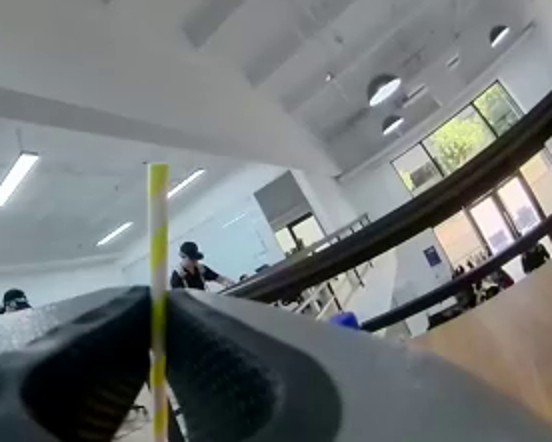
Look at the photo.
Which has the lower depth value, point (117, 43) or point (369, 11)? point (117, 43)
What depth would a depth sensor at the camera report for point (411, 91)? 6.41 metres
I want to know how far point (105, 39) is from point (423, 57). 6.55 metres
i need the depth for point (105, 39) 1.79 metres
